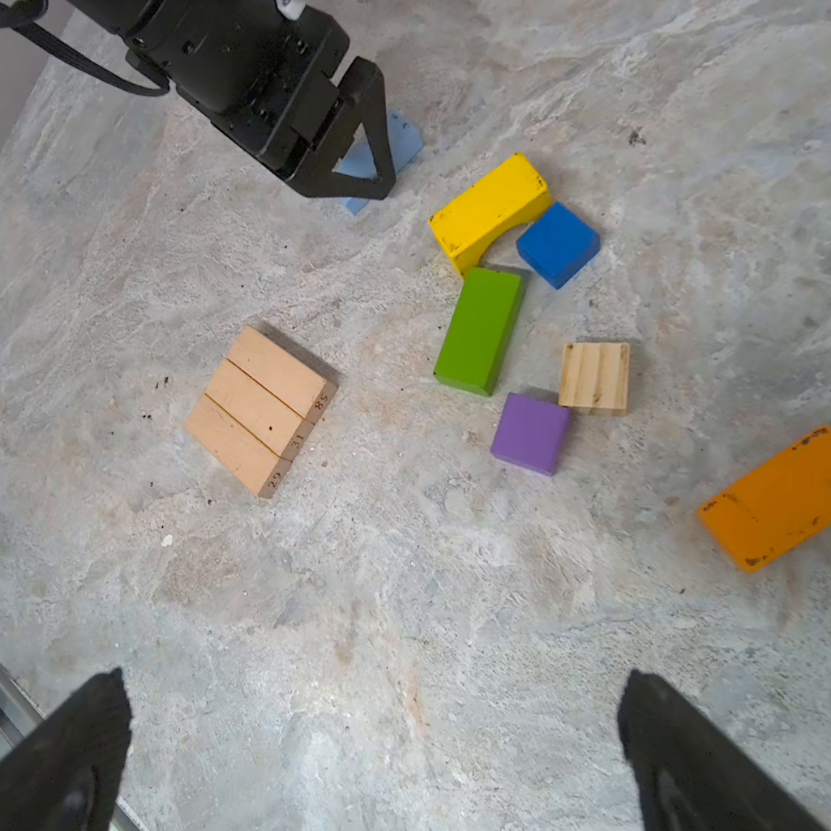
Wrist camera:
Which of these two is farther away from the gripper's fingertips: the light-blue bar at (404,139) or the orange bar at (790,496)?
the light-blue bar
Direction in the image for moving the yellow arched block at (490,212) to the orange bar at (790,496)? Answer up or down.
down
Direction check: does moving the orange bar at (790,496) to the yellow arched block at (490,212) mean going left or right in the image?
left
